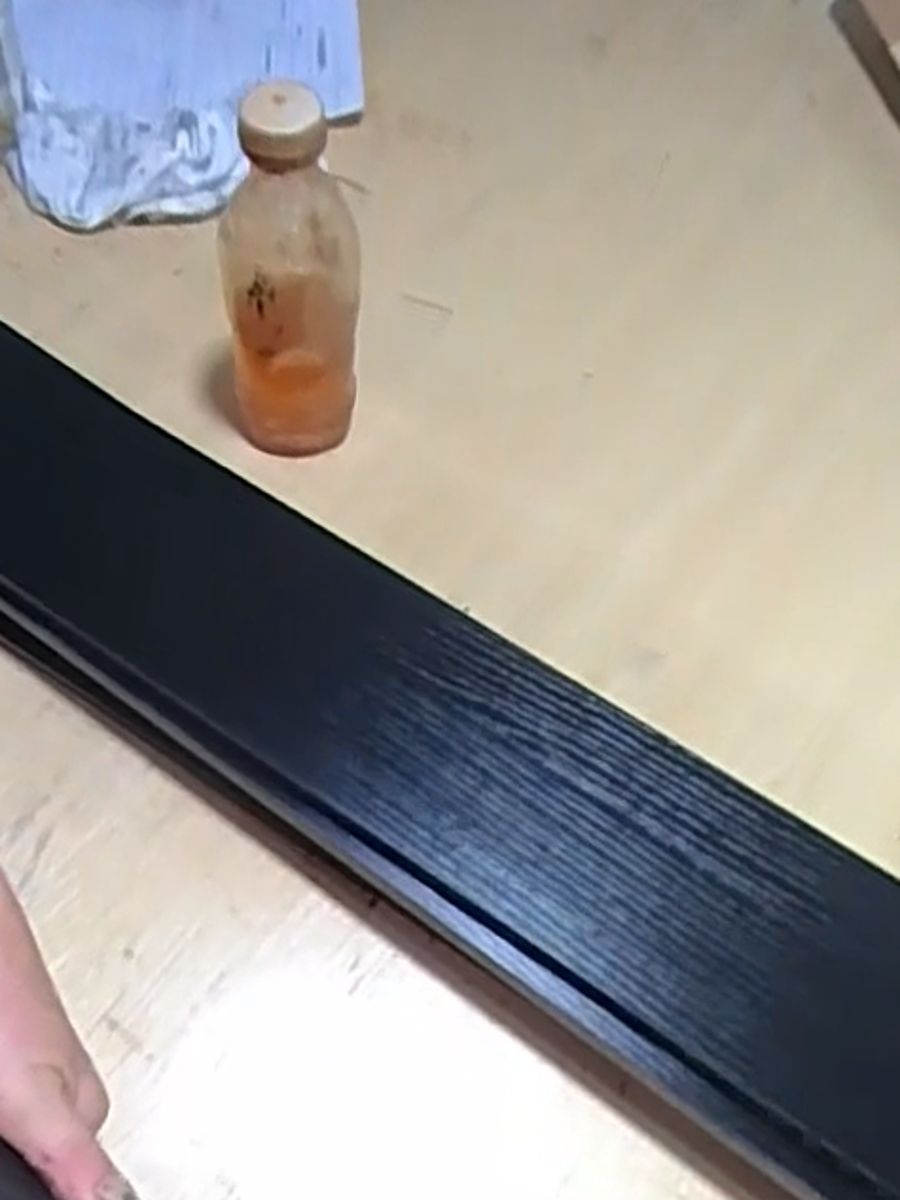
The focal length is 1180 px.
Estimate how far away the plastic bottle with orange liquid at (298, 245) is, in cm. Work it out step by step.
Edges: (289, 80), (289, 455)
Actual span ≈ 20.3 cm
Span in the image = 455 - 80 = 375 px
Depth = focal length · actual span / span in the image = 1180 · 20.3 / 375 = 63.9 cm
